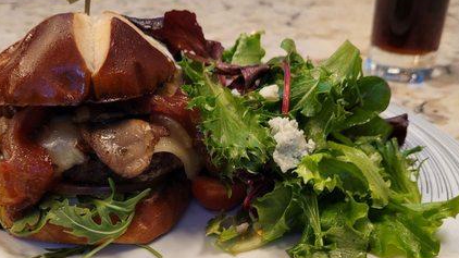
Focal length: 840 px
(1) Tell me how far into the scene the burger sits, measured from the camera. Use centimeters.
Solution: about 44.2 cm
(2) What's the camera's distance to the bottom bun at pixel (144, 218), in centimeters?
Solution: about 44.3 cm
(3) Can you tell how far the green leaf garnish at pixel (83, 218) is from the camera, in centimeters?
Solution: about 42.5 cm
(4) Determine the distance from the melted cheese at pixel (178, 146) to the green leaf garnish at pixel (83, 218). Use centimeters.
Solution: about 7.0 cm
